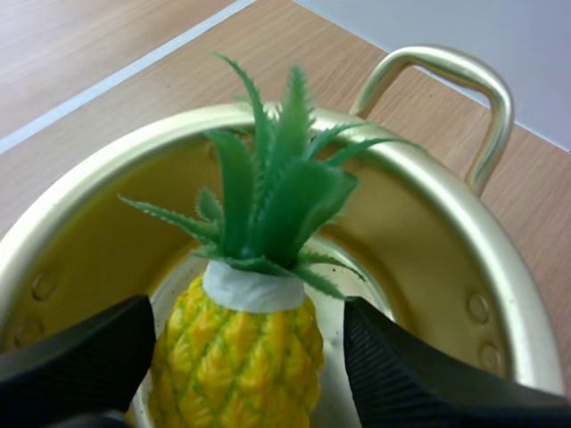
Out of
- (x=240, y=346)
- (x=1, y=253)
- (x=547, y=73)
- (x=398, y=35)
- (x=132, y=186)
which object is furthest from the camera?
(x=398, y=35)

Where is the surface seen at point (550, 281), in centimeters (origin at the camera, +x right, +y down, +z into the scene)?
(12.7, 3.1, 16.6)

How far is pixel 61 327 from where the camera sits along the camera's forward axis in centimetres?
12.4

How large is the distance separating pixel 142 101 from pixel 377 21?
0.17 meters

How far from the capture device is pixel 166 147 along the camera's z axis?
124 mm

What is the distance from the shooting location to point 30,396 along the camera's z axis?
6.3 cm

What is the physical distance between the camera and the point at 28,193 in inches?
7.97

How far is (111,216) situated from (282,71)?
164mm

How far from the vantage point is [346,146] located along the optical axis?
0.12 m

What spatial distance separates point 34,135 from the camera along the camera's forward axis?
0.735 ft

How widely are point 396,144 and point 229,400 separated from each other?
0.09 meters

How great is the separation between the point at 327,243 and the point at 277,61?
0.484ft

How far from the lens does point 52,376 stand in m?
0.07

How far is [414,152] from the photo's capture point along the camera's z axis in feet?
0.37

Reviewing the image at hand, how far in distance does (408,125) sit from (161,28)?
20.4cm

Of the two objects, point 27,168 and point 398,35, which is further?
point 398,35

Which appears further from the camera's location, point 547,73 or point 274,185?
point 547,73

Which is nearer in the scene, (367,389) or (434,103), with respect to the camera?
(367,389)

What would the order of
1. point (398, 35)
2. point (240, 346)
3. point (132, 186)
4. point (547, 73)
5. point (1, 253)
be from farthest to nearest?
point (398, 35) > point (547, 73) > point (132, 186) > point (1, 253) > point (240, 346)

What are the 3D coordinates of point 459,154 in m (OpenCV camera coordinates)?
(0.101, -0.037, 0.203)

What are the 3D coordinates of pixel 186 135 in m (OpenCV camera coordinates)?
(-0.036, -0.030, 0.125)

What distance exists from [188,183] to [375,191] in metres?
0.07

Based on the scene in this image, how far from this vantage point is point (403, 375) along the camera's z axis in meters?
0.07
